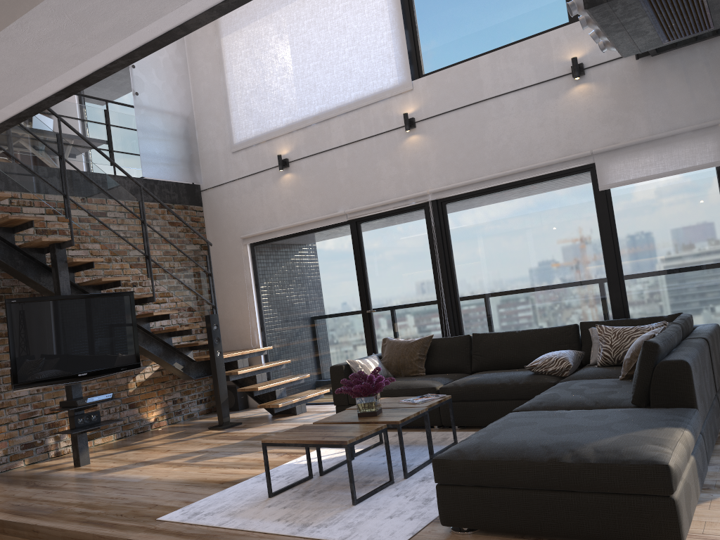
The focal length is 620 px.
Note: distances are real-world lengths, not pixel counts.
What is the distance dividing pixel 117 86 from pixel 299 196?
12.9ft

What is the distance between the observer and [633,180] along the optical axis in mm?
5275

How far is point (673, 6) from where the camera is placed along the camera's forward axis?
11.2ft

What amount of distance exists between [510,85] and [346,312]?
2.96 meters

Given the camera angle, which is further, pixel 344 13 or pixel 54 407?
pixel 344 13

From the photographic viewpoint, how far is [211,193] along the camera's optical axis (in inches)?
319

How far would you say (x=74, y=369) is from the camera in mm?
5449

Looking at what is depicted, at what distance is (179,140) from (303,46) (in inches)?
80.2

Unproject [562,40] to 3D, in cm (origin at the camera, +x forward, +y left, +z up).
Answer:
(557, -181, 213)

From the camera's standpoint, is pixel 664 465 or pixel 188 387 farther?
pixel 188 387

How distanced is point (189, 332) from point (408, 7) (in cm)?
412

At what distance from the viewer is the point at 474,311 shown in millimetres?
6225

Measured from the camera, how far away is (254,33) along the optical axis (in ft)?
24.8

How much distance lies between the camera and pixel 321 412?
22.1 ft

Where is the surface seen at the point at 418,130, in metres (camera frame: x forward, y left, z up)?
(6.40, -0.60, 1.53)

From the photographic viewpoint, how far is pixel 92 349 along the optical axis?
561 centimetres

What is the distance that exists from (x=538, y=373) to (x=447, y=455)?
219 cm

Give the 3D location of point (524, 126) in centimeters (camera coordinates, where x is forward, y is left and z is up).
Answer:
(579, -152, 142)

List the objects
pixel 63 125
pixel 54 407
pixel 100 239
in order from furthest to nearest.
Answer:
pixel 63 125, pixel 54 407, pixel 100 239

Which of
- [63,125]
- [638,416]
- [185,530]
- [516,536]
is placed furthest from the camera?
[63,125]

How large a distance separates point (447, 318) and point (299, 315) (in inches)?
77.5

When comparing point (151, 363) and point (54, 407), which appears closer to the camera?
point (54, 407)

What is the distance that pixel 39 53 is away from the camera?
245cm
